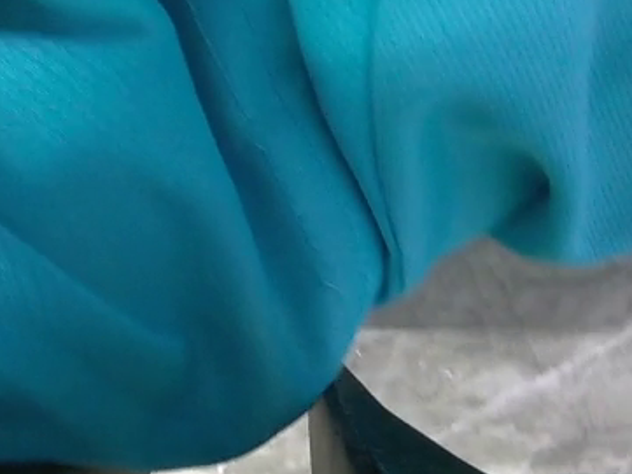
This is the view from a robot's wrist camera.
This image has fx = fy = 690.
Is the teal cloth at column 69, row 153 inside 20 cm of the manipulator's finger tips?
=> yep
